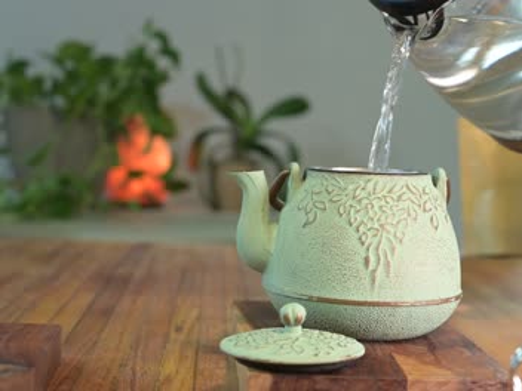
The teapot lid at pixel column 292, row 345 appears at a camera distance of 1.36 metres.
The vector from the potted plant at pixel column 239, row 141 to the teapot lid at pixel column 292, row 345 has a length of 2.48 metres.
From the lens, the green ceramic teapot at pixel column 353, row 249 is about 1.48 metres away.
The point at column 346, row 237 sits 1.48 metres from the camera.
Looking at the point at column 132, row 17 and the point at column 396, row 264, the camera sits closer to the point at column 396, row 264.
